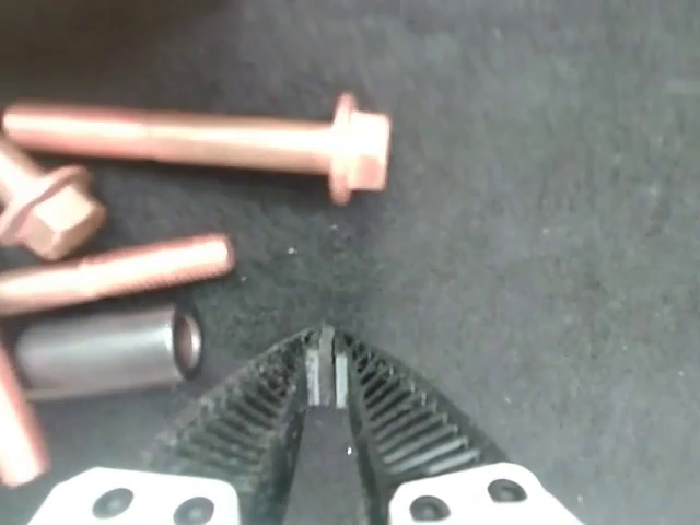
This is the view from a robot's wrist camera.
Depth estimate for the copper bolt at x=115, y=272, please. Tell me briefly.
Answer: Depth: 5.0 inches.
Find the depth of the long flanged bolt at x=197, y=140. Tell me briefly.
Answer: 4.6 inches from the camera.
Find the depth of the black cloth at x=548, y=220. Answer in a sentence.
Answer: That's 5.1 inches.
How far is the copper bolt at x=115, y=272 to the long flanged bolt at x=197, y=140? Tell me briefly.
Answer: approx 1.6 inches
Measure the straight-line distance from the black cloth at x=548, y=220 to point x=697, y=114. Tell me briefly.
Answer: 1.7 inches or so.
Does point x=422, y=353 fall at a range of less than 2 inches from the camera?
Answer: No.
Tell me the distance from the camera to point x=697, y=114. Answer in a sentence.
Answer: It's 4.8 inches away.
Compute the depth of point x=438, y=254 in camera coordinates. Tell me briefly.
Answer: About 5.3 inches.
